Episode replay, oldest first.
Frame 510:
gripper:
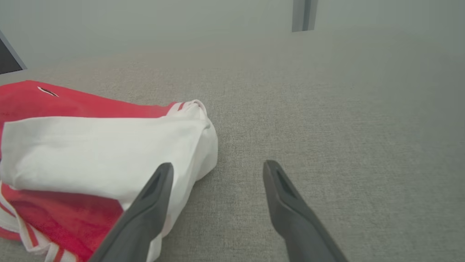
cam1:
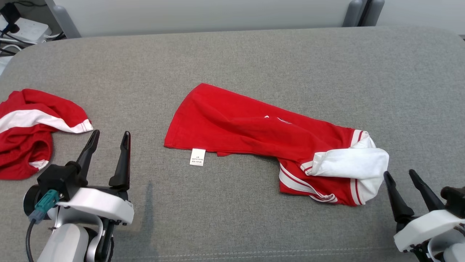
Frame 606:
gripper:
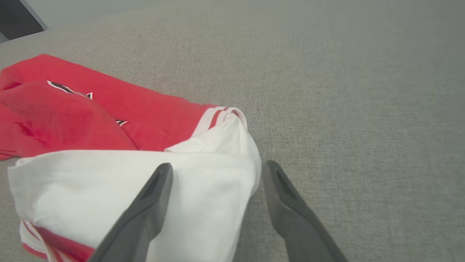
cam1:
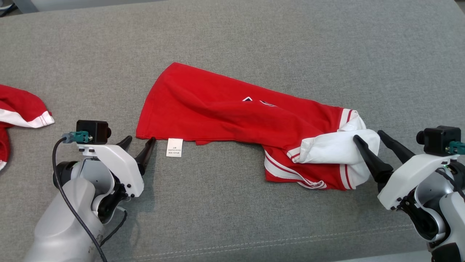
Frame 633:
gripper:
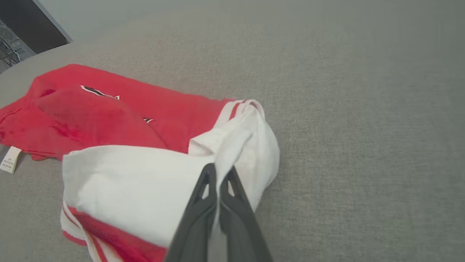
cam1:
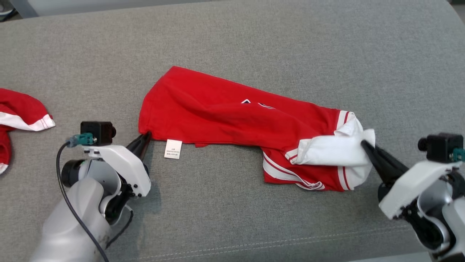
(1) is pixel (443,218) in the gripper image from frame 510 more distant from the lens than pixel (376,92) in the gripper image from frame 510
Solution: No.
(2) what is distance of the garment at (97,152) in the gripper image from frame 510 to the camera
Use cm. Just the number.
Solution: 12.2
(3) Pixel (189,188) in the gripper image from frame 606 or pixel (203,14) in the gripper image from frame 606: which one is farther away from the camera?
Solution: pixel (203,14) in the gripper image from frame 606
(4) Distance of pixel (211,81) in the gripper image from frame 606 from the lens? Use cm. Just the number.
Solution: 22.5
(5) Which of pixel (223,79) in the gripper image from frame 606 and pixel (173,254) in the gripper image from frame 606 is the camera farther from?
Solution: pixel (223,79) in the gripper image from frame 606
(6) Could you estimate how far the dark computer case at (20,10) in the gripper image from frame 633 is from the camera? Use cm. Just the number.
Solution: 128.3
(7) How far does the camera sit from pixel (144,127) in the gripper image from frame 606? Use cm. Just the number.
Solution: 18.7
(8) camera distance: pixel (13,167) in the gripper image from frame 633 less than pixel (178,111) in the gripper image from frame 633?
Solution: No.
